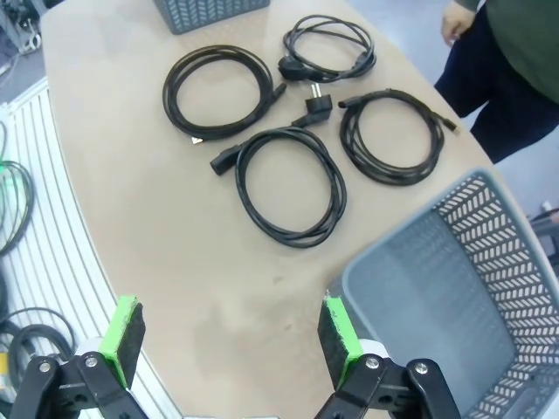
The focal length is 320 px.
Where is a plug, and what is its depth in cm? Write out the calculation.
Position in the image: (319, 105)
Endpoints: (306, 105), (328, 117)
Size in pixels = √((328 − 306)² + (117 − 105)²) = 25 px
Physical size ≈ 3.6 cm
Depth = focal length × physical size / size in pixels = 320 × 3.6 / 25 = 46.1 cm
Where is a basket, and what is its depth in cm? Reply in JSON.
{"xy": [457, 290], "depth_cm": 38.6}
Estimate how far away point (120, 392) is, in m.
0.072
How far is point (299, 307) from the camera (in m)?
0.374
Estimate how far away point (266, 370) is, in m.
0.350
